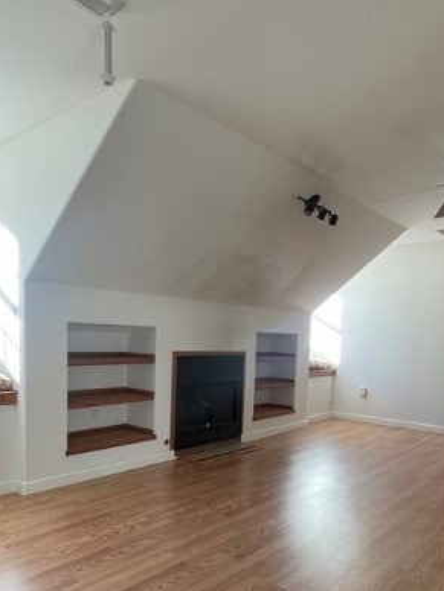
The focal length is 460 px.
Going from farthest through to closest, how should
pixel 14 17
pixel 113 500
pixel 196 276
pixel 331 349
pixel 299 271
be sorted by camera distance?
pixel 331 349, pixel 299 271, pixel 196 276, pixel 113 500, pixel 14 17

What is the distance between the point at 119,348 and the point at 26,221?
1597mm

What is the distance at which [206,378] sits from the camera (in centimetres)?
481

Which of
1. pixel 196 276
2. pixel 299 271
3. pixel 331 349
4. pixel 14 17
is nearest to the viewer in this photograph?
pixel 14 17

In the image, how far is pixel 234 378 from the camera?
514 cm

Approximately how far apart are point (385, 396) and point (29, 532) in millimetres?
5311

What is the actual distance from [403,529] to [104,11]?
10.6 ft

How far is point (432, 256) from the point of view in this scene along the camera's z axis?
21.3 ft

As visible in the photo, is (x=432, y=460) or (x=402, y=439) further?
(x=402, y=439)

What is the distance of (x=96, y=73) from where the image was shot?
2.74 meters

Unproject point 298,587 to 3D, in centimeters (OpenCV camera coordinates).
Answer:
(38, 147, 208)

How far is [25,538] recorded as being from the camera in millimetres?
2515

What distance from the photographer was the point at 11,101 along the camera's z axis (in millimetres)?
3044

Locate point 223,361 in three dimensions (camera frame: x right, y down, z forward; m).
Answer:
(0.01, 0.78, 5.03)

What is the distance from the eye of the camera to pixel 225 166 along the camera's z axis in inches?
142

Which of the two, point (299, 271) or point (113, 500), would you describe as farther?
point (299, 271)

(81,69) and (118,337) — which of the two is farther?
(118,337)

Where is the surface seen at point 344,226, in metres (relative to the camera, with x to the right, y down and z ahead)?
(1.22, -0.61, 4.91)

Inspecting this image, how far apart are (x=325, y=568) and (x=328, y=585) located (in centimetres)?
17

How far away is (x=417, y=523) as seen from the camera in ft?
9.57

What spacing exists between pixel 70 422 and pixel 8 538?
1.60m

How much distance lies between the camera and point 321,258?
17.2ft

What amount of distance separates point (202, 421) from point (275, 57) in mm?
3356
